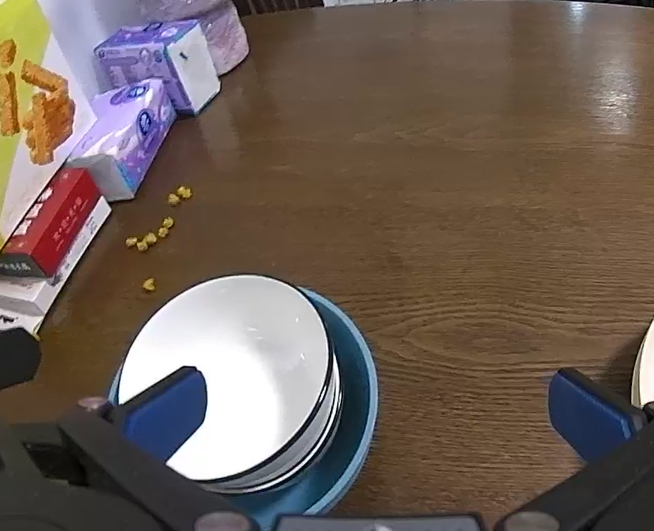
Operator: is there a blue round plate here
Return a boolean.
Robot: true
